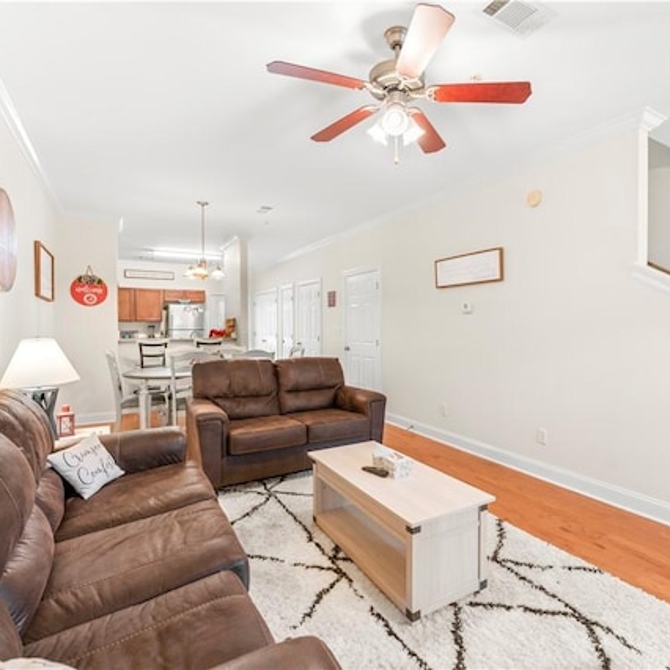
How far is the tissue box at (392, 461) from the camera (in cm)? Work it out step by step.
Edge pixels: (372, 454), (411, 471)
Actual size ~ 23.4 cm
Apparent size = sqrt((411 - 372)**2 + (471 - 454)**2) = 43 px
Focal length ~ 410 px
Distance from the camera = focal length * actual size / apparent size = 410 * 23.4 / 43 = 223.1 cm
